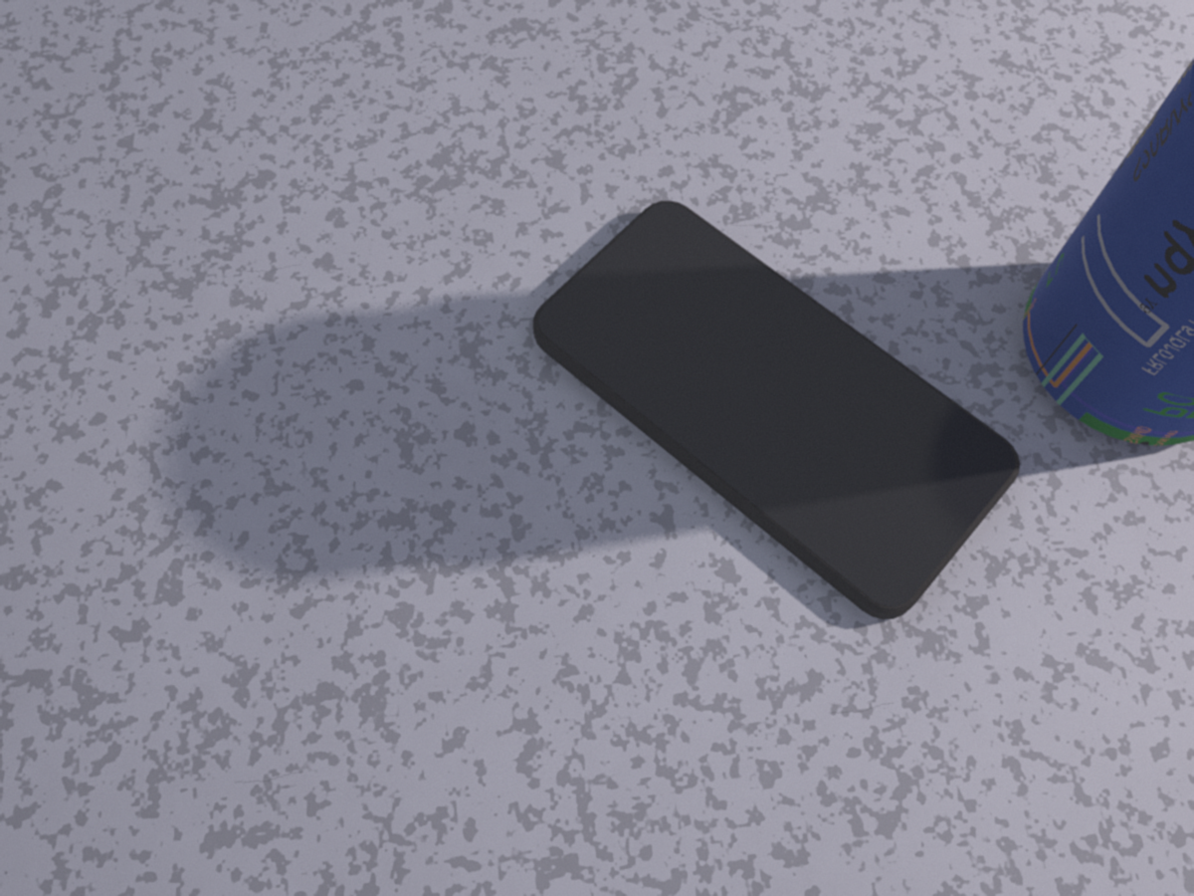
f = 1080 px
Q: What's the depth of the phone @ column 778, row 406 in this frame, in cm? Number only.
A: 33.2
Q: From where this photo was taken, how far away is the point at column 677, row 423, in cm? Number only.
A: 32.9
Q: How far from the camera would you say the point at column 1016, row 361 is, in cm? Number only.
A: 34.8
Q: camera to the point at column 833, row 336 distance pls
(in cm) Number only.
A: 34.2
Q: Is the camera more than 22 centimeters away from the point at column 1034, row 279? Reply YES or NO.
A: YES
